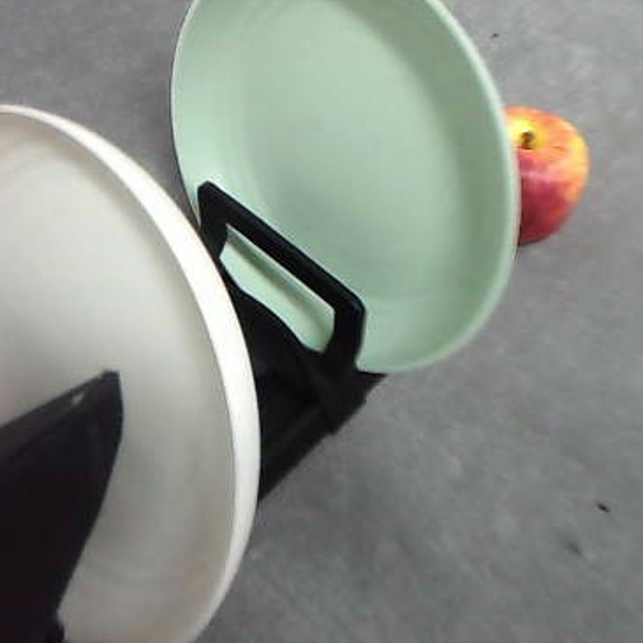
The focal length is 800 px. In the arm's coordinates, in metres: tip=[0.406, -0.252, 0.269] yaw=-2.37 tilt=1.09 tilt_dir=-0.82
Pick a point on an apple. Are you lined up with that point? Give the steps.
Apple: pixel (548, 168)
Going straight down, the gripper lands: below the picture
Offset right in the picture: about 0.091 m
Offset up in the picture: about 0.249 m
Picture right, in the arm's axes = (cos(yaw), sin(yaw)) = (cos(-2.37), sin(-2.37)) = (-0.717, -0.697)
Picture up, in the arm's axes = (-sin(yaw), cos(yaw)) = (0.697, -0.717)
Move = offset right * picture right + offset up * picture up = 0.091 * (-0.717, -0.697) + 0.249 * (0.697, -0.717) = (0.108, -0.242) m
Target = tip + move = (0.406, -0.252) + (0.108, -0.242) = (0.514, -0.494) m
Length of the move = sqrt(0.108^2 + (-0.242)^2) = 0.265 m
Lined up (within 0.02 m)? 0.265 >= 0.02, so no
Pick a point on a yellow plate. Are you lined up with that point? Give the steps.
Yellow plate: pixel (48, 317)
Going straight down, the gripper lands: below the picture
Offset right in the picture: about -0.132 m
Offset up in the picture: about 0.121 m
Picture right, in the arm's axes = (cos(yaw), sin(yaw)) = (cos(-2.37), sin(-2.37)) = (-0.717, -0.697)
Picture up, in the arm's axes = (-sin(yaw), cos(yaw)) = (0.697, -0.717)
Move = offset right * picture right + offset up * picture up = -0.132 * (-0.717, -0.697) + 0.121 * (0.697, -0.717) = (0.179, 0.005) m
Target = tip + move = (0.406, -0.252) + (0.179, 0.005) = (0.585, -0.247) m
Length of the move = sqrt(0.179^2 + 0.005^2) = 0.179 m
Lined up (within 0.02 m)? 0.179 >= 0.02, so no
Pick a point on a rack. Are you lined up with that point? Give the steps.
Rack: pixel (286, 337)
Going straight down, the gripper lands: below the picture
Offset right in the picture: about -0.046 m
Offset up in the picture: about 0.158 m
Picture right, in the arm's axes = (cos(yaw), sin(yaw)) = (cos(-2.37), sin(-2.37)) = (-0.717, -0.697)
Picture up, in the arm's axes = (-sin(yaw), cos(yaw)) = (0.697, -0.717)
Move = offset right * picture right + offset up * picture up = -0.046 * (-0.717, -0.697) + 0.158 * (0.697, -0.717) = (0.143, -0.081) m
Target = tip + move = (0.406, -0.252) + (0.143, -0.081) = (0.549, -0.333) m
Length of the move = sqrt(0.143^2 + (-0.081)^2) = 0.164 m
Lined up (within 0.02 m)? 0.164 >= 0.02, so no
